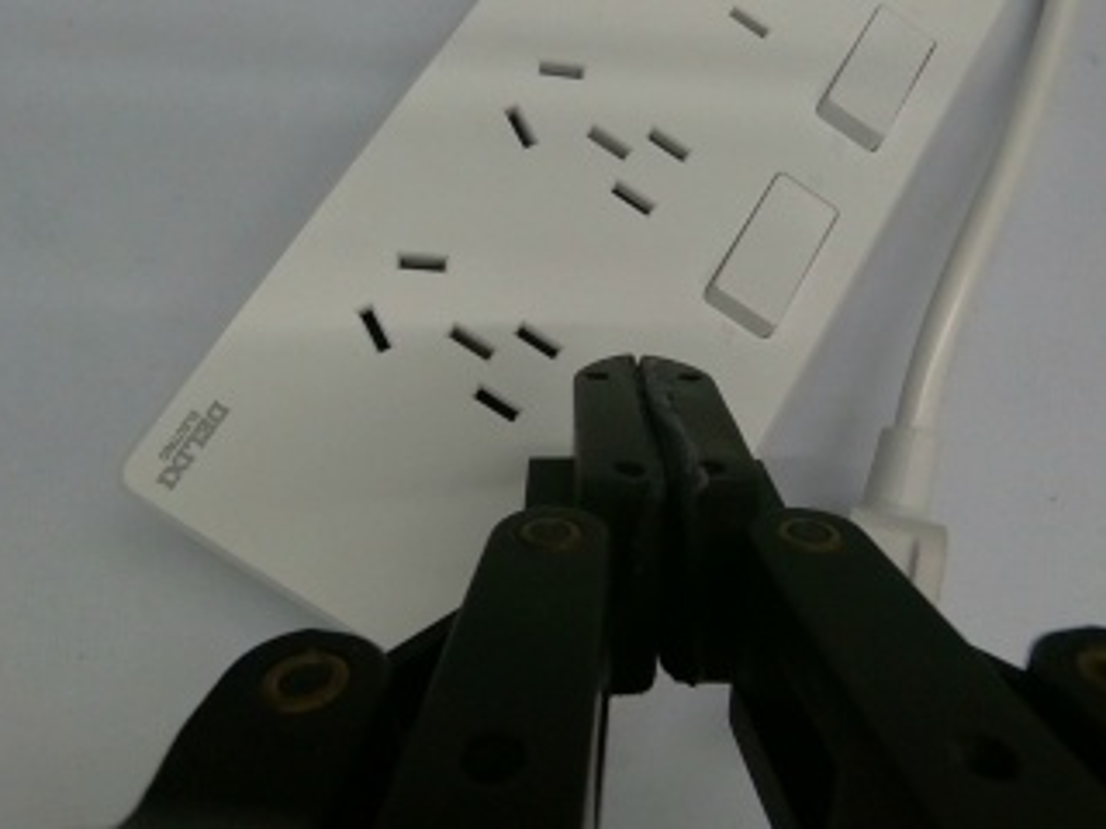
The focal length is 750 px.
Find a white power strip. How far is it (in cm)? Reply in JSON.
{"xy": [623, 188], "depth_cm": 13.1}
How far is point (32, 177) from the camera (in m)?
0.138
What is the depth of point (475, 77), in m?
0.130
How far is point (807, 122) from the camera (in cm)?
13.8
